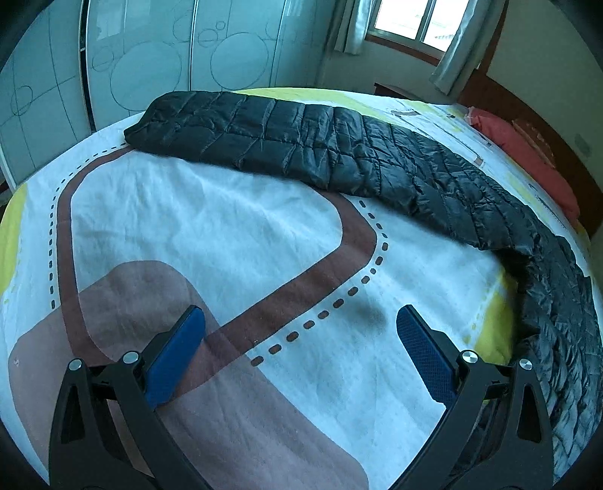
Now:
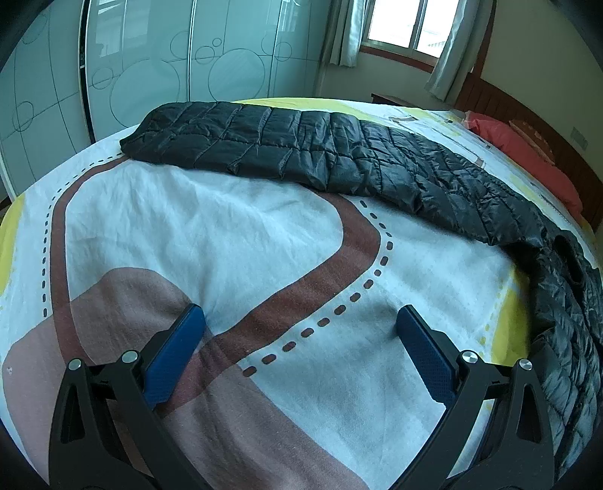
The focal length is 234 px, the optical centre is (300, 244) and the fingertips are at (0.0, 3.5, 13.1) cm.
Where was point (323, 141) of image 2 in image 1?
[325, 138]
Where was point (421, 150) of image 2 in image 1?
[421, 150]
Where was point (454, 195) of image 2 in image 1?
[450, 198]
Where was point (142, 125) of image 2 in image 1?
[146, 115]
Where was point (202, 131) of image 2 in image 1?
[207, 124]
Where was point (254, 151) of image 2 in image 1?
[259, 146]
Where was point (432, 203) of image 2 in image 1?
[427, 207]
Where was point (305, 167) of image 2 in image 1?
[307, 165]
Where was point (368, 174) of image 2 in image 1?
[368, 175]
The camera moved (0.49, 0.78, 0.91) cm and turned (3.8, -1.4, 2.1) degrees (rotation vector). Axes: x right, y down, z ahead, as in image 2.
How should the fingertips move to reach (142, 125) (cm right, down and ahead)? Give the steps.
In image 1: (146, 115)
Lens distortion: too large to triangulate
Estimated depth: about 18.5 cm
Right of the camera: about -17.1 cm
Down from the camera: about -12.8 cm
From the fingertips = (right, down, depth) - fingertips = (-17.1, -12.8, 18.5) - (0.0, 3.5, 13.1) = (-17.1, -16.3, 5.4) cm
Is that point where the fingertips would close? no
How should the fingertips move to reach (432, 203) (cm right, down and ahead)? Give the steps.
In image 1: (427, 207)
Lens distortion: too large to triangulate
Estimated depth: about 16.5 cm
Right of the camera: about 10.6 cm
Down from the camera: about -3.3 cm
From the fingertips = (right, down, depth) - fingertips = (10.6, -3.3, 16.5) - (0.0, 3.5, 13.1) = (10.6, -6.8, 3.4) cm
Is that point where the fingertips would close? no
